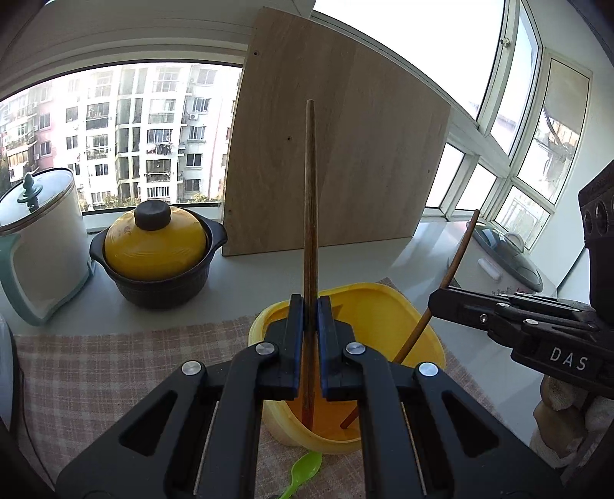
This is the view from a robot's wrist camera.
### which is deeper pixel 235,168 or pixel 336,359
Probably pixel 235,168.

### Please identify which of pixel 268,76 and pixel 462,327 is nearest the camera.
Pixel 268,76, it seems.

### Given pixel 417,319 and pixel 385,63, return the one closer to the camera.
Pretty sure it's pixel 417,319.

### If you measured straight from pixel 462,327 to pixel 385,63 with a ruler, what would you get, in mm?
About 545 millimeters, straight-line.

### What's the depth of pixel 261,68 in this frame, in mm?
Close to 257 millimeters.

